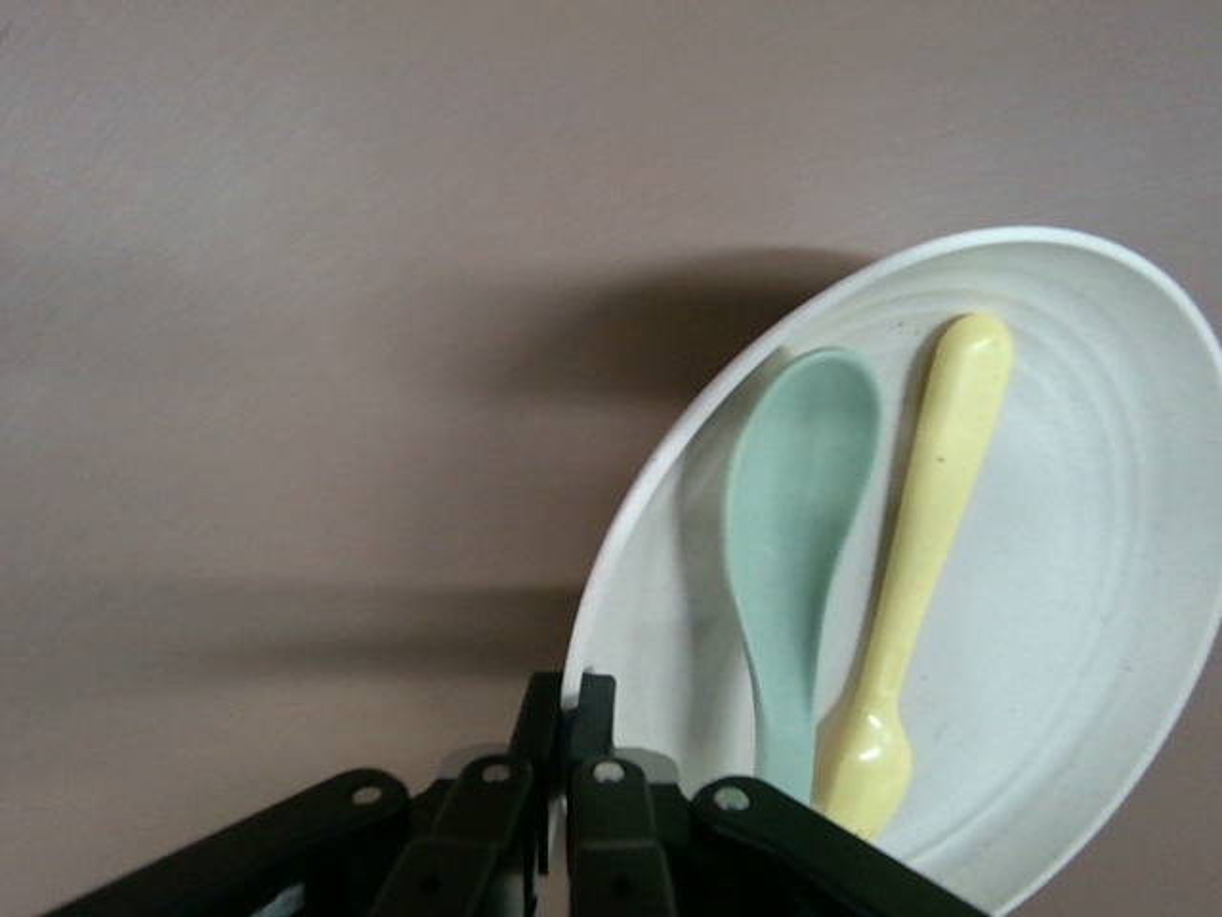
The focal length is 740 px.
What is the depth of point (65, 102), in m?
0.163
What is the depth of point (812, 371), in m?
0.150
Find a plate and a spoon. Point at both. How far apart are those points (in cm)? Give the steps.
Plate: pixel (1072, 621), depth ≈ 20.1 cm
Spoon: pixel (808, 440), depth ≈ 15.4 cm
Difference in the image plane ≈ 9.7 cm
Depth difference = 20.1 − 15.4 = 4.7 cm
Total distance = √(difference in the image plane² + depth difference²) = √(9.7² + 4.7²) = 10.8 cm
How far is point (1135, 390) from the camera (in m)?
0.173
